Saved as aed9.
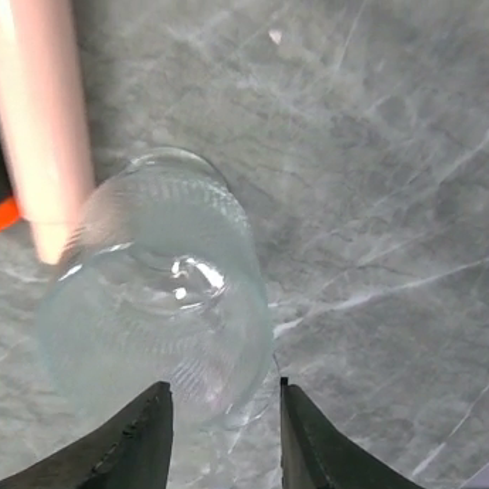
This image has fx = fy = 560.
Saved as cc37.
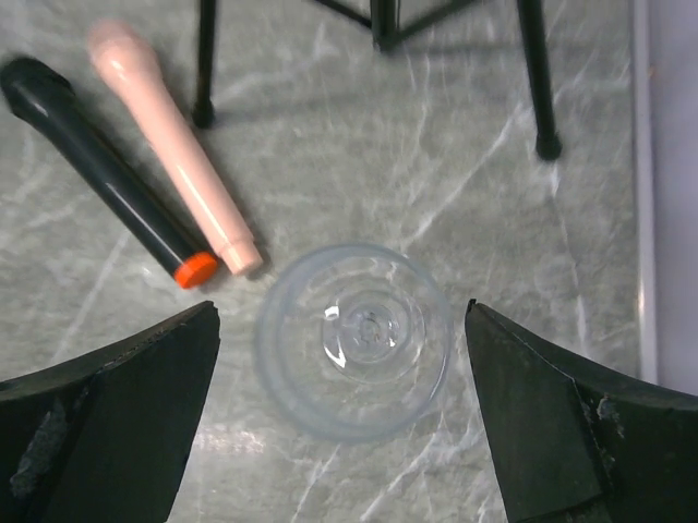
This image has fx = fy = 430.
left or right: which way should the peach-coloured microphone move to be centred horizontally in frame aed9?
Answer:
right
